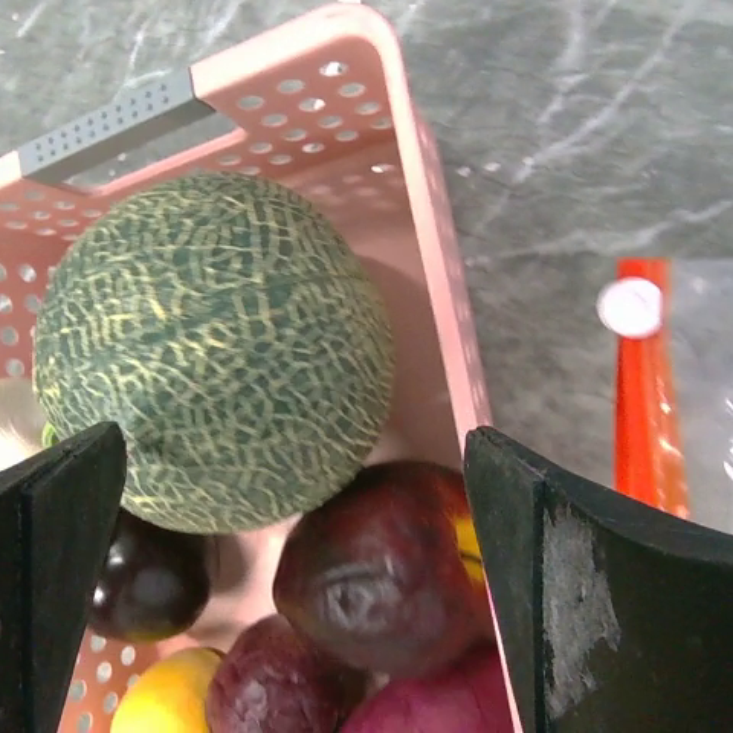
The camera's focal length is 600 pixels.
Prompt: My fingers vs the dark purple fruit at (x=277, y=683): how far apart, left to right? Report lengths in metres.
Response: Left 0.012 meters.

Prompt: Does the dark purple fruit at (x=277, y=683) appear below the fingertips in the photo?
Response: Yes.

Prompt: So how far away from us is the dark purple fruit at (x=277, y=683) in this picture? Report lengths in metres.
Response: 0.233 meters.

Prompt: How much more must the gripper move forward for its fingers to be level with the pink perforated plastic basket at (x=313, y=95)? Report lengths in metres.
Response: 0.109 meters.

